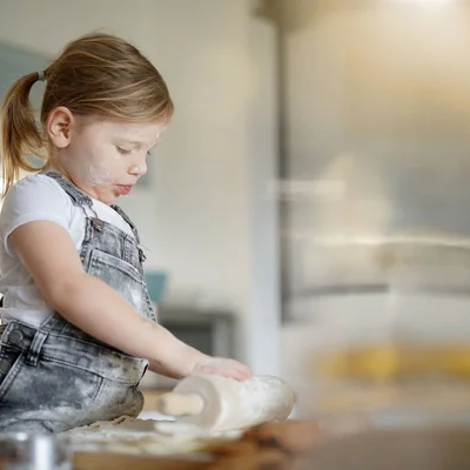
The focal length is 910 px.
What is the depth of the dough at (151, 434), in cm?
71.6
